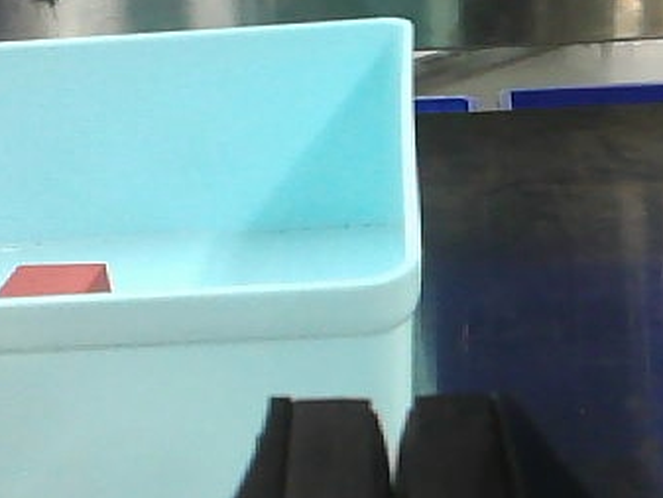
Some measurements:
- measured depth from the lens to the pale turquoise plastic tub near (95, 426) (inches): 9.8
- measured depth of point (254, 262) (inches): 17.8
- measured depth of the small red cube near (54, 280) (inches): 14.5
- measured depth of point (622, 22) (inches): 22.8
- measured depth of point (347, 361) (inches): 9.4
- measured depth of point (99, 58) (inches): 17.5
